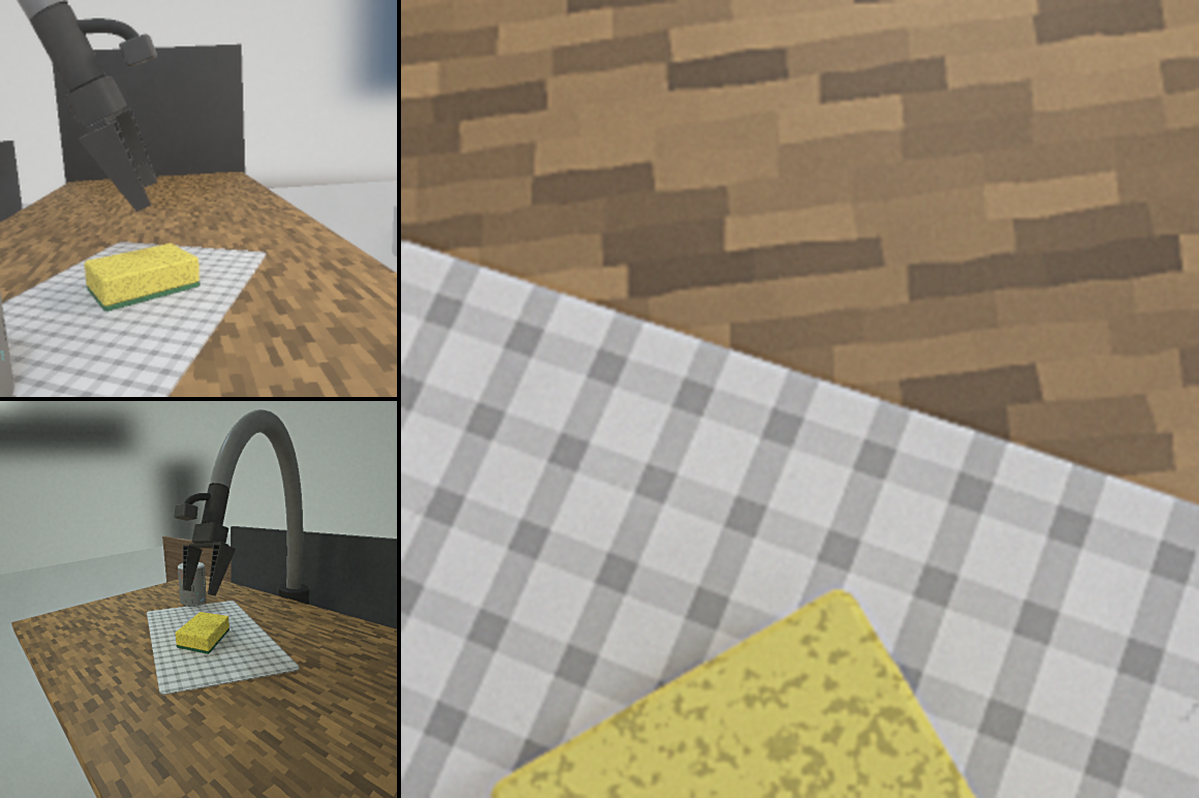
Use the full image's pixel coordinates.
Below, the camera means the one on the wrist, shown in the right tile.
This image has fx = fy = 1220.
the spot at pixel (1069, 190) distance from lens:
28.1 cm.
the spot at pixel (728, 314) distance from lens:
27.7 cm.
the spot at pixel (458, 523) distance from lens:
26.1 cm.
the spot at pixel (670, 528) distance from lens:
25.7 cm.
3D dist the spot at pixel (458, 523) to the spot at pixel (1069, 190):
15.5 cm.
